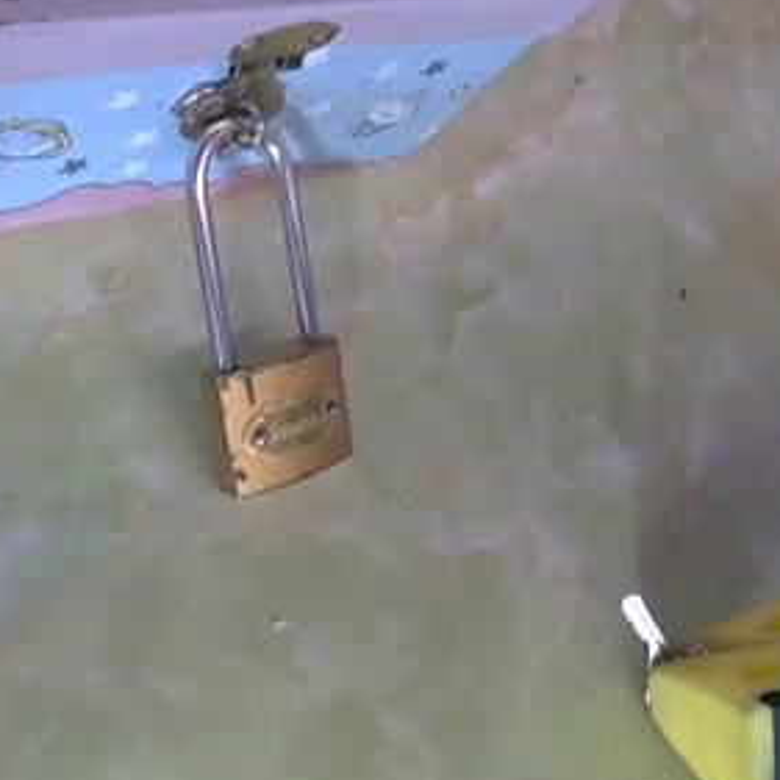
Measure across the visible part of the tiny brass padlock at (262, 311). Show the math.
Real size ≈ 7.2 cm
Edges: (234, 118), (288, 481)
Size in pixels = √((288 − 234)² + (481 − 118)²) = 367 px
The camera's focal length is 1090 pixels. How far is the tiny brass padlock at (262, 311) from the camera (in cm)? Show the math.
Distance from the camera = focal length × real size / size in pixels = 1090 × 7.2 / 367 = 21.4 cm
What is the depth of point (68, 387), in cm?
21.8
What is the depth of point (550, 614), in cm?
24.7
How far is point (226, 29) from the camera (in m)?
0.178
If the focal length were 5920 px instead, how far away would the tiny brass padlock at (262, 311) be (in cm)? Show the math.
Distance from the camera = focal length × real size / size in pixels = 5920 × 7.2 / 367 = 116.1 cm
